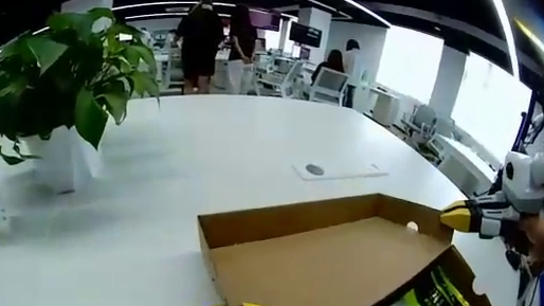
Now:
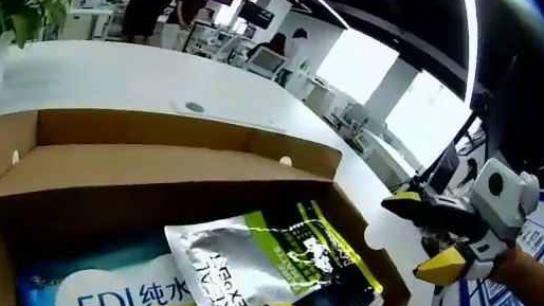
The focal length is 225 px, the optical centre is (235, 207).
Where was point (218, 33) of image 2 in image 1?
[274, 59]
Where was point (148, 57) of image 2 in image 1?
[236, 110]
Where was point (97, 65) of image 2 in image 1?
[196, 128]
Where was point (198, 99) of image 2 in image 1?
[309, 155]
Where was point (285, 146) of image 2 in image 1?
[411, 213]
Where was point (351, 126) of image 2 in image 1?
[422, 130]
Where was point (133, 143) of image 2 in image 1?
[292, 232]
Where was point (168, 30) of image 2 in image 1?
[233, 66]
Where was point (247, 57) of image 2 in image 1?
[311, 81]
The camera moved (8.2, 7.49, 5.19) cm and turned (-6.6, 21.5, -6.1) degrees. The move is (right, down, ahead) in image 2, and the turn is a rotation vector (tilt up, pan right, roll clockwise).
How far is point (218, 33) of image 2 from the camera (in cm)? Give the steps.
In image 1: (274, 59)
Lens distortion: too large to triangulate
Estimated depth ~ 381.2 cm
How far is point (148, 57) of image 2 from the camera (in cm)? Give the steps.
In image 1: (236, 110)
Lens distortion: too large to triangulate
Estimated depth ~ 56.1 cm
